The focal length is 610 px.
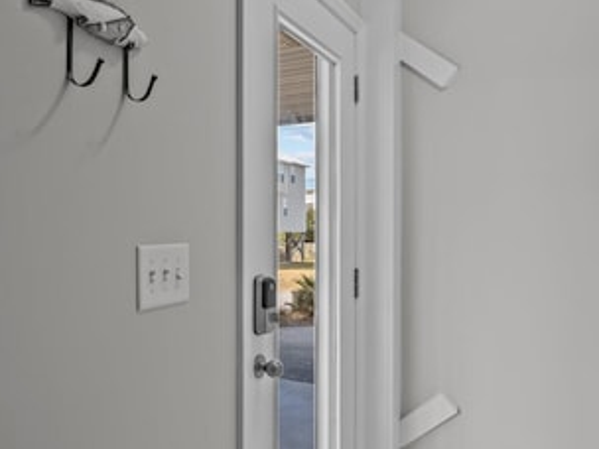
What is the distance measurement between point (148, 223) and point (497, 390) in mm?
1746

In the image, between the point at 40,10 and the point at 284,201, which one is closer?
the point at 40,10

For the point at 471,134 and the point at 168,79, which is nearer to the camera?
the point at 168,79

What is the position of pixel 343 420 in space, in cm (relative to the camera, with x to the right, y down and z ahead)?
(14, 69, 221)

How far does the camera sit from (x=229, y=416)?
1.45 meters

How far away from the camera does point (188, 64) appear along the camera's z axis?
4.18 feet

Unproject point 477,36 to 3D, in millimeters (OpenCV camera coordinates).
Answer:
(649, -706, 2450)

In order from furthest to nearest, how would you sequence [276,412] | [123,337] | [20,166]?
1. [276,412]
2. [123,337]
3. [20,166]

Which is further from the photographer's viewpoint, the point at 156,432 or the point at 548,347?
the point at 548,347

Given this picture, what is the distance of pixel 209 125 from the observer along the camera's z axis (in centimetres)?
136

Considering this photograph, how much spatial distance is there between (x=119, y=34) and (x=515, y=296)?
6.13 feet

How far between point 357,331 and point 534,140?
3.09 ft

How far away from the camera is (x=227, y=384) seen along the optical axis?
1.44m

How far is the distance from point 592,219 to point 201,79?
1.58m

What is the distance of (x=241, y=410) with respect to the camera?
1.49 metres

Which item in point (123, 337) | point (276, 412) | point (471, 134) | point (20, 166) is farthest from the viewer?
point (471, 134)

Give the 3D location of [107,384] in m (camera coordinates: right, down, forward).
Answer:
(-0.34, 0.28, 1.03)

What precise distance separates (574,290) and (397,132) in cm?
84

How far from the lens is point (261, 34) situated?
159 cm

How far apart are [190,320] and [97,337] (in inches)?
11.7

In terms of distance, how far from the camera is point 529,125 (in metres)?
2.38

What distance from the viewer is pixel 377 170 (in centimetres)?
243

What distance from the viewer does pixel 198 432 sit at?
1.31m
